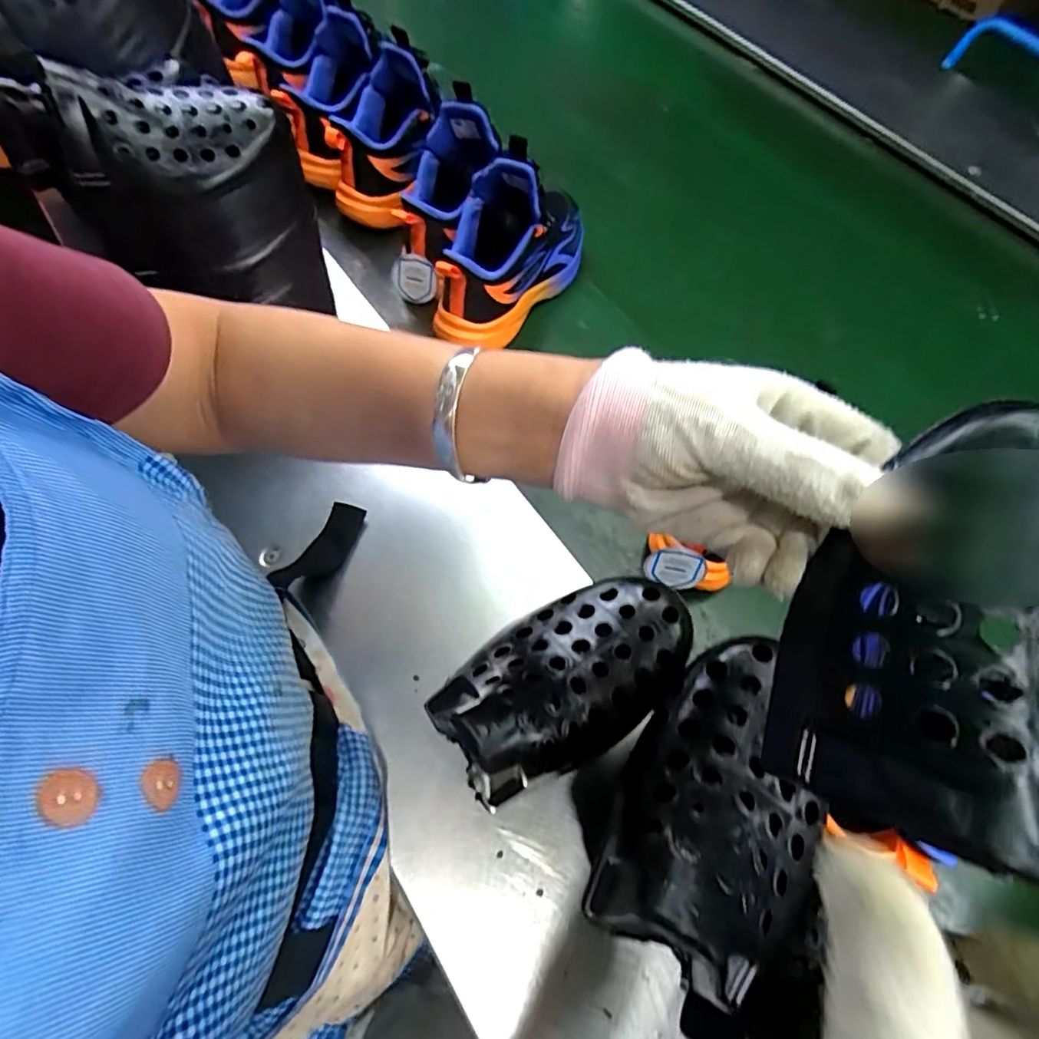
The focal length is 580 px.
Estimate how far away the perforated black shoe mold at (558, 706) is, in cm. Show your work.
Edges: (447, 740), (681, 598)
Real size: about 14.4 cm
Size in the image = sqrt((681 - 447)^2 + (740 - 598)^2) = 274 px
Depth = focal length * real size / size in the image = 580 * 14.4 / 274 = 30.5 cm
